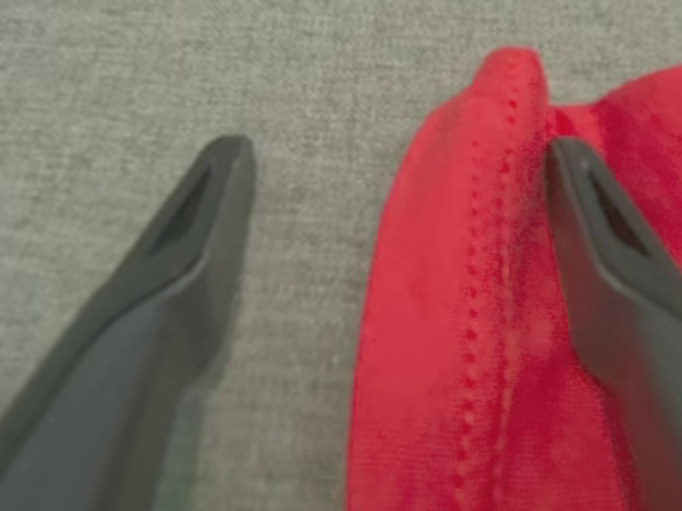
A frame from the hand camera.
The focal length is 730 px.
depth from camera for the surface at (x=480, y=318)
It's roughly 8.6cm from the lens.

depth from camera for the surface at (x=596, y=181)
It's roughly 9.1cm from the lens.

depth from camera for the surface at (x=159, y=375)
It's roughly 7.7cm from the lens.

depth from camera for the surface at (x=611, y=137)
It's roughly 10.5cm from the lens.

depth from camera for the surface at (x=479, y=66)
It's roughly 11.2cm from the lens.

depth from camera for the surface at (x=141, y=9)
It's roughly 11.8cm from the lens.

